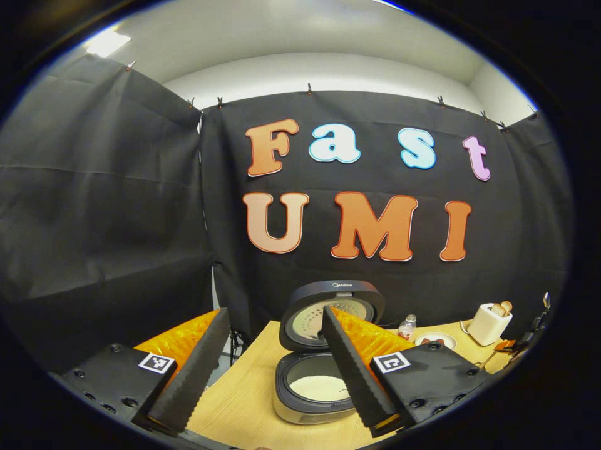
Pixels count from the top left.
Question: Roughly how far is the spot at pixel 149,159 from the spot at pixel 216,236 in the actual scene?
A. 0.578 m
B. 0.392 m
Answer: A.

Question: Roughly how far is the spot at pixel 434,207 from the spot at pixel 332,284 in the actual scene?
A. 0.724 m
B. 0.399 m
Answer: A.

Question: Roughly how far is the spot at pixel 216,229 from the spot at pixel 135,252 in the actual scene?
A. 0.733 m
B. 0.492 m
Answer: B.

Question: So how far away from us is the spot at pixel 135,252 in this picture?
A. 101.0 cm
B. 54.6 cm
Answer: B.

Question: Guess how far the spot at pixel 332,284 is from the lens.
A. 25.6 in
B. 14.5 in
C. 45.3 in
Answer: B.

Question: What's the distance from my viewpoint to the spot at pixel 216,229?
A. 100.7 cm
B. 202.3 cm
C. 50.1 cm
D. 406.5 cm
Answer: A.

